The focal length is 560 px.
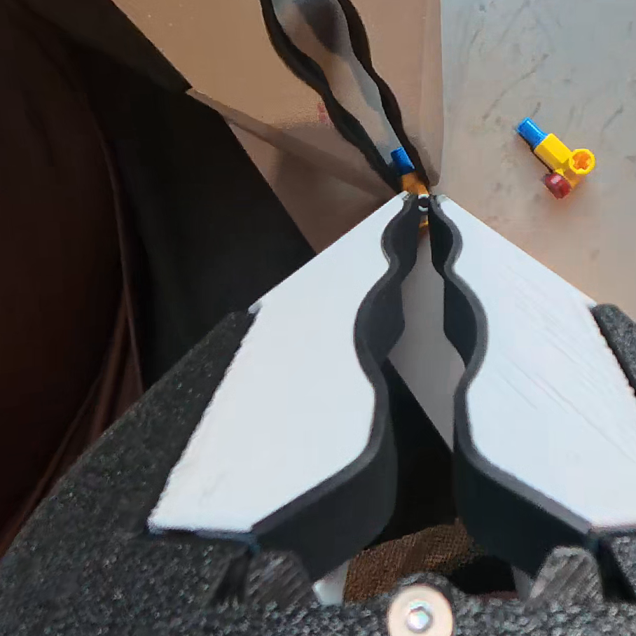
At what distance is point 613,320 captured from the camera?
87 mm

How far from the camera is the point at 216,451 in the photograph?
7.8 centimetres

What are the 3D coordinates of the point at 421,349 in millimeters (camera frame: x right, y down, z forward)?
(33, 8, 166)

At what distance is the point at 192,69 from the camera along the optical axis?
12.2cm

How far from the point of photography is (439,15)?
0.12 meters

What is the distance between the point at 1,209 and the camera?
0.743ft

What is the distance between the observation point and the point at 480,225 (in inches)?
4.58

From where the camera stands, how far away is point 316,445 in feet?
0.25

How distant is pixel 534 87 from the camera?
15.2 cm

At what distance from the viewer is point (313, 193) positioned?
17.0 centimetres
